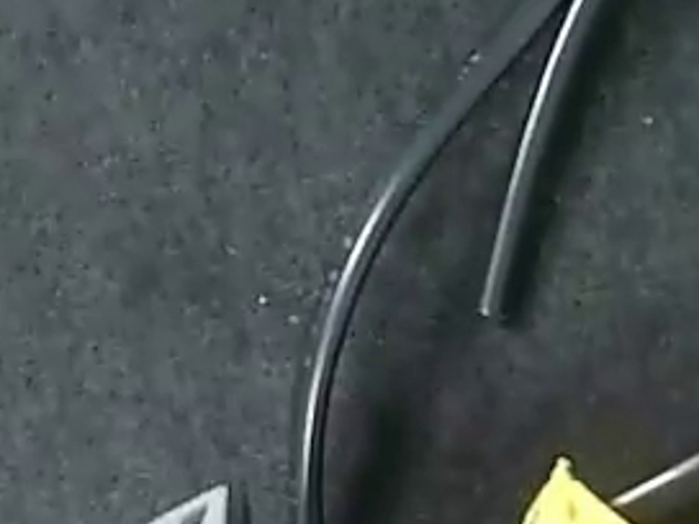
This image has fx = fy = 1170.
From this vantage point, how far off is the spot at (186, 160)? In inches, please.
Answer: 6.4
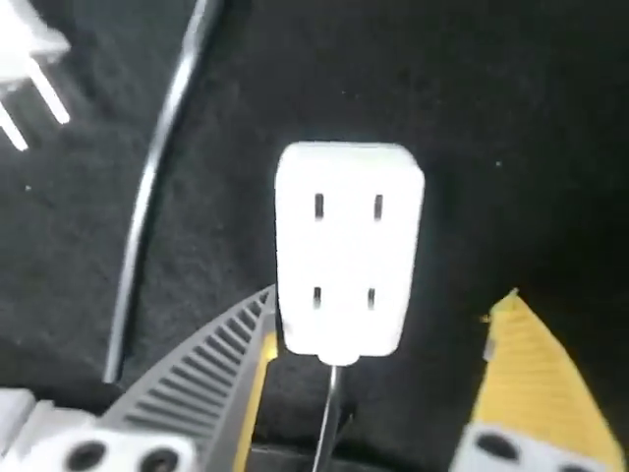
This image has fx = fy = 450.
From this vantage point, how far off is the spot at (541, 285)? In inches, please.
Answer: 4.8
